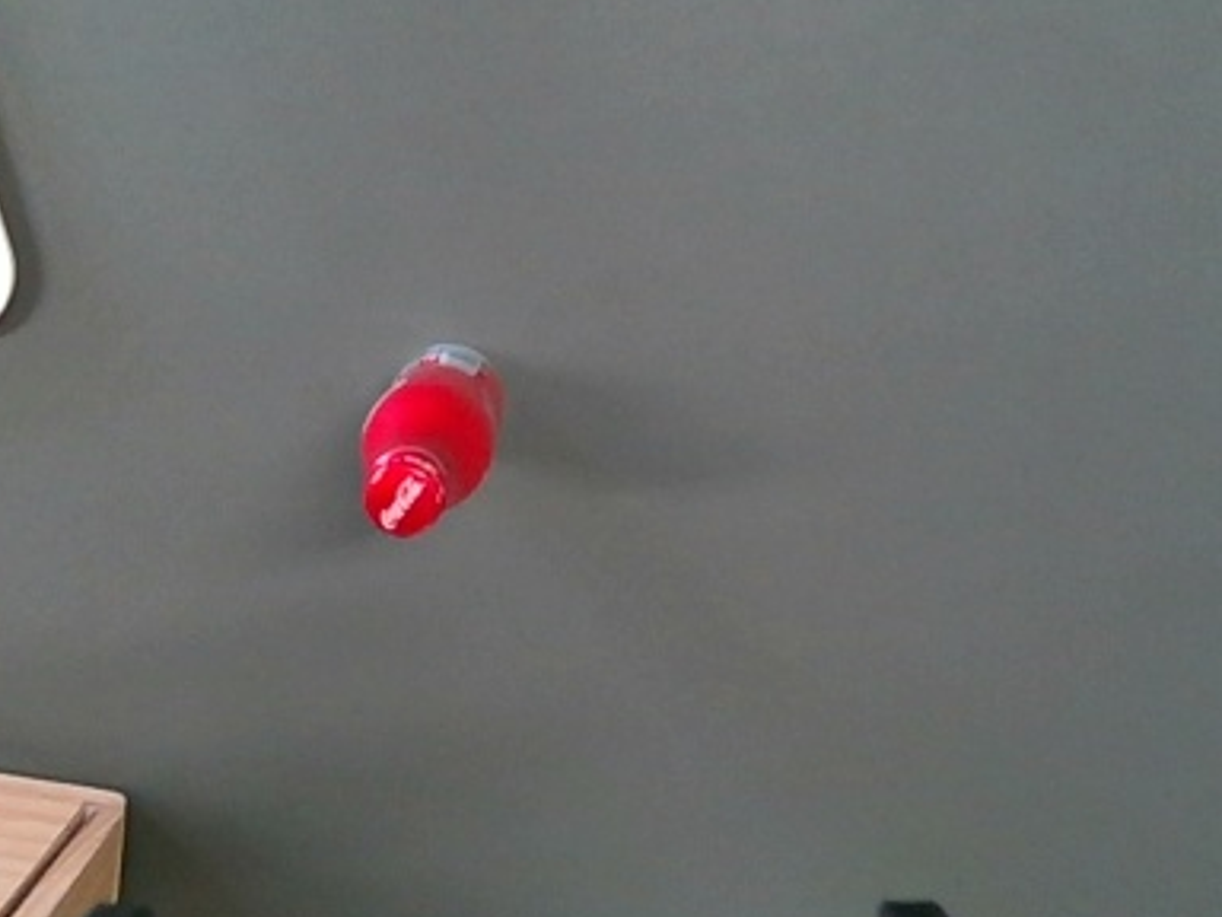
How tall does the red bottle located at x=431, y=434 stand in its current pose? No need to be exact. Around 15 cm
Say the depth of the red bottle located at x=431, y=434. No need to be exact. Around 46 cm
